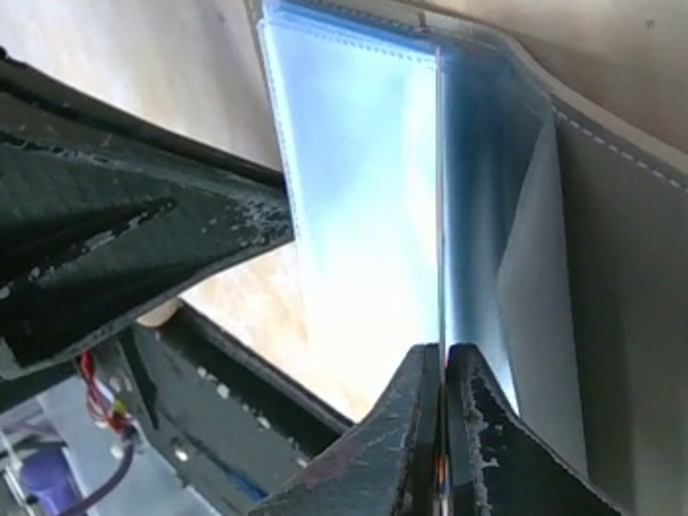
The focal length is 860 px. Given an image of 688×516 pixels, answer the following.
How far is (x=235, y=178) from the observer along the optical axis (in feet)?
0.73

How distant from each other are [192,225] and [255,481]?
8.55 inches

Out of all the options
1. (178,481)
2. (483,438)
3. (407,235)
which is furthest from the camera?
(178,481)

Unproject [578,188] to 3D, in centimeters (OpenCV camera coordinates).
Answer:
(4.2, -1.3, 14.9)

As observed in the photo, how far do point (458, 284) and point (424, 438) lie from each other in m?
0.08

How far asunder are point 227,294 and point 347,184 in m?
0.14

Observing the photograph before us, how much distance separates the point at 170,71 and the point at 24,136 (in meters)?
0.09

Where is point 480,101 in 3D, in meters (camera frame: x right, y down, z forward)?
(0.025, -0.029, 0.154)

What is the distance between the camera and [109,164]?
20.7 cm

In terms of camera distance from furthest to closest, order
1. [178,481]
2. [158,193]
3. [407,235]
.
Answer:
[178,481] > [158,193] > [407,235]

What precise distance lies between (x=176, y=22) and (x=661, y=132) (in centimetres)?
16.8

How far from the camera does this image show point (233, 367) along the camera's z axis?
15.17 inches

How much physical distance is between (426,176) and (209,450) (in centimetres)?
30.3

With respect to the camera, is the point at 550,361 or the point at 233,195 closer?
the point at 550,361

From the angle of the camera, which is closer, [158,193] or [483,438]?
[483,438]

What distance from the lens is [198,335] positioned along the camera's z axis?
0.41 m

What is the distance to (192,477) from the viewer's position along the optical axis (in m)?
0.49

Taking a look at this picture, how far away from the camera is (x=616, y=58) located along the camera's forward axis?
0.427 feet

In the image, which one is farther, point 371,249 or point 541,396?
point 371,249

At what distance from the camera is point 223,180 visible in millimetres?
220

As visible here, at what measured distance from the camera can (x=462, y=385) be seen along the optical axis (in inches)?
4.69

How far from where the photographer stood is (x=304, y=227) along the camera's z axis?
0.22 meters

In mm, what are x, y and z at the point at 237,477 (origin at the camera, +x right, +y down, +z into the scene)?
(-50, 106, 426)
